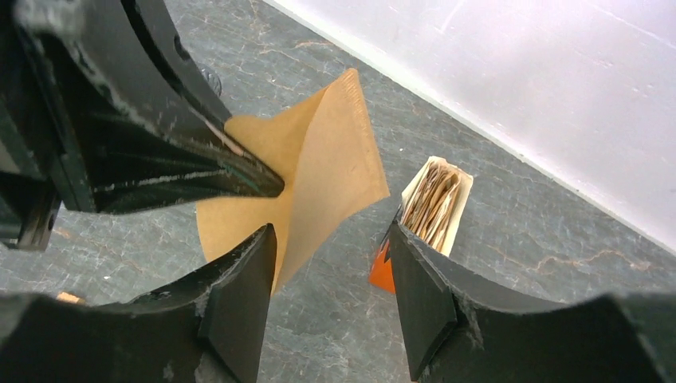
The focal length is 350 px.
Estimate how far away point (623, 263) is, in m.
0.522
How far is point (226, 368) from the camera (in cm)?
8.0
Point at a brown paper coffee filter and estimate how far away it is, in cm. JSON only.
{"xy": [313, 143], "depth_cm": 14.2}
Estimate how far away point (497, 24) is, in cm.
49.4
